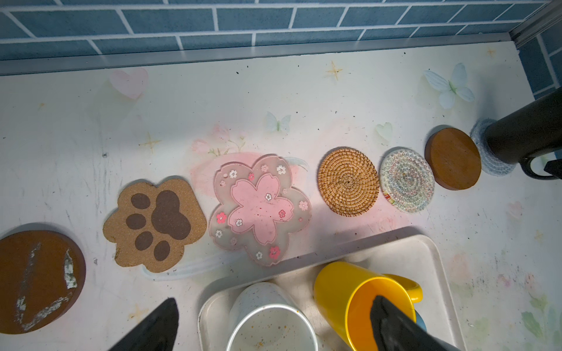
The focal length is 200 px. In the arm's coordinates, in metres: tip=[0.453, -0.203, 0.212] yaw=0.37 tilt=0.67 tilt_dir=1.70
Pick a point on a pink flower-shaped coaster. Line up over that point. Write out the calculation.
Pink flower-shaped coaster: at (261, 210)
Where the gripper would land: (250, 248)
Error right in the image ≈ 0.015 m
Error up in the image ≈ 0.051 m
Image right, in the arm's axes = (cos(yaw), sin(yaw)) = (cos(0.37), sin(0.37)) = (0.932, 0.362)
Image up, in the arm's axes = (-sin(yaw), cos(yaw)) = (-0.362, 0.932)
Move = error right * image right + error up * image up = 0.015 * (0.932, 0.362) + 0.051 * (-0.362, 0.932) = (-0.004, 0.053) m
Target = tip + move = (0.453, -0.203) + (-0.004, 0.053) = (0.449, -0.150) m
Distance to move = sqrt((-0.004)^2 + 0.053^2) = 0.053 m
Lined up to begin with (within 0.02 m)? 0.053 >= 0.02, so no
